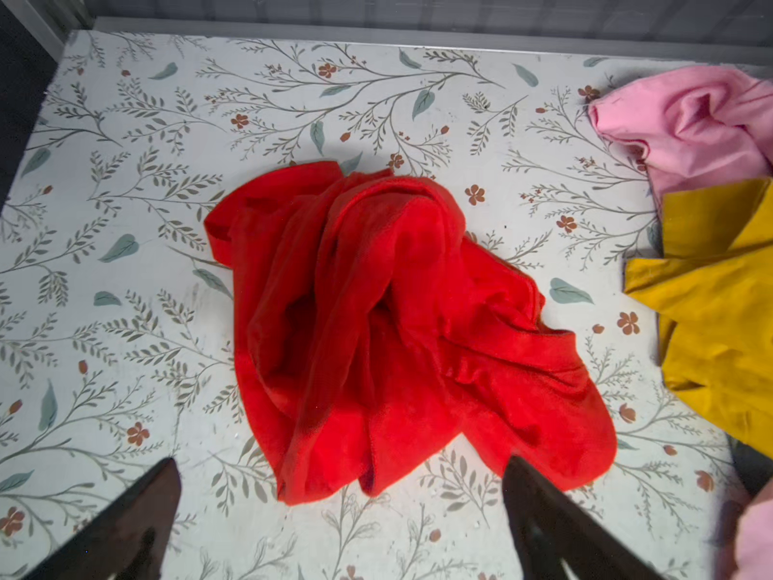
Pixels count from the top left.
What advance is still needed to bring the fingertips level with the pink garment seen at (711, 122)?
That'd be 21.6 centimeters.
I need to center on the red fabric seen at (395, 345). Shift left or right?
I'm going with right.
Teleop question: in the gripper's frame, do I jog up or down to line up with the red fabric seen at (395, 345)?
In the gripper frame, pointing straight at the red fabric seen at (395, 345) requires the gripper to move down.
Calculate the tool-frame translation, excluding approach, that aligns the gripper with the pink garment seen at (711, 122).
Shift 29.4 centimeters to the right and 8.3 centimeters up.
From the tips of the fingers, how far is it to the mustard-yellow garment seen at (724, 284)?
Looks like 27.8 centimeters.
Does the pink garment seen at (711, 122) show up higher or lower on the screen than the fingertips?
The pink garment seen at (711, 122) is higher in the camera image.
